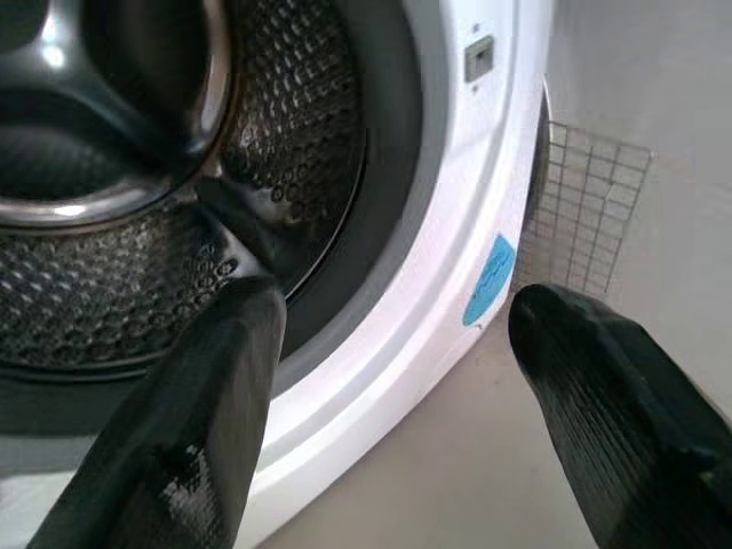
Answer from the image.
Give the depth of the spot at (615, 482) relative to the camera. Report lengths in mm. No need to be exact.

roughly 67 millimeters

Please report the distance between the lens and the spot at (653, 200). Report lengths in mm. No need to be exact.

roughly 491 millimeters

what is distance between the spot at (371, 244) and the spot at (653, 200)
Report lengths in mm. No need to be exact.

roughly 316 millimeters

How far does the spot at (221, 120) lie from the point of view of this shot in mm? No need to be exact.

roughly 650 millimeters

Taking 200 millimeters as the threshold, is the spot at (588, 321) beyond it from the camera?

no

